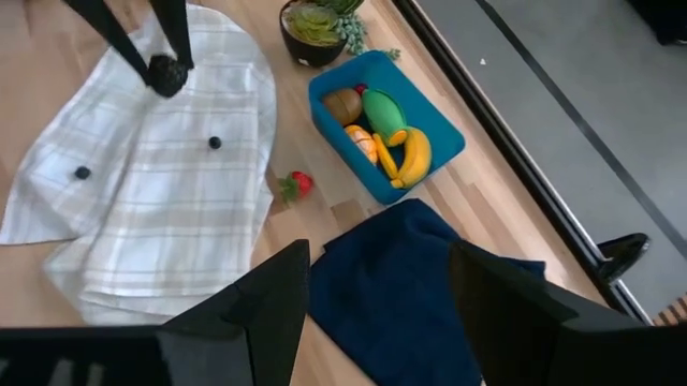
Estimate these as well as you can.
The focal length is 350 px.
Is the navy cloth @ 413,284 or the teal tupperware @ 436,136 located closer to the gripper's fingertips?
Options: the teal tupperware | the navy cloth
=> the navy cloth
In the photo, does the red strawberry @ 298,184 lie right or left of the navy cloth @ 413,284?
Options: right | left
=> left
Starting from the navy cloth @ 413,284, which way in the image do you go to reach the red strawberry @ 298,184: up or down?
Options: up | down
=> up
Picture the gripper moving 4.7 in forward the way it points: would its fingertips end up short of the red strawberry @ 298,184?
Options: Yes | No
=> Yes
